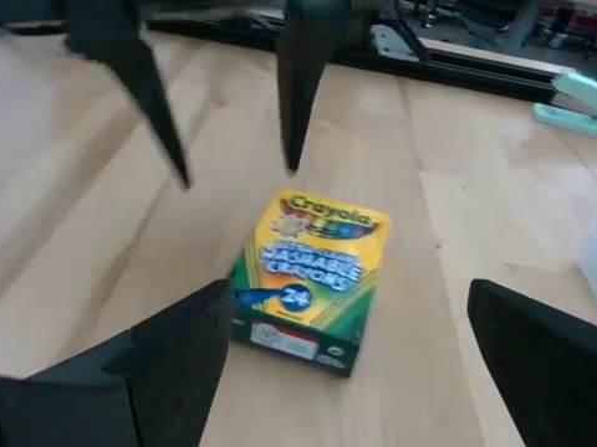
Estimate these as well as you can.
Distance, please: fingertips to the yellow-green crayon box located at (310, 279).
(A) 8.8 centimetres
(B) 14.9 centimetres
A
